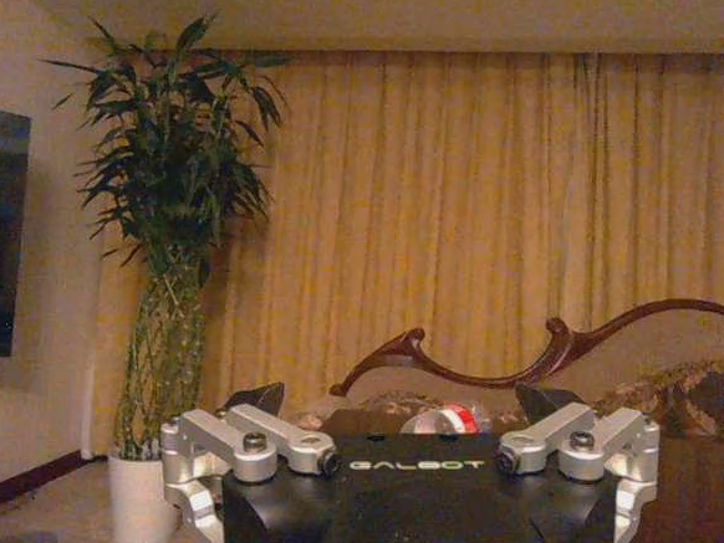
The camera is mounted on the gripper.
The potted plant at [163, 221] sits 1.94 meters from the camera.
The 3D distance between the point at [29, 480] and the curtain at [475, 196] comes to 2.56 meters.
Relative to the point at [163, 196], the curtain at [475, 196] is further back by 0.60 meters.
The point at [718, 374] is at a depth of 1.58 meters.
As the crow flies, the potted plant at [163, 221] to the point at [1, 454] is 1.33 meters.
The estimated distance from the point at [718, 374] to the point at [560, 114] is 1.47 meters.
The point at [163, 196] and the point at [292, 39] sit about 1.16 meters from each other.
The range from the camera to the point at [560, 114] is 2.48 meters.
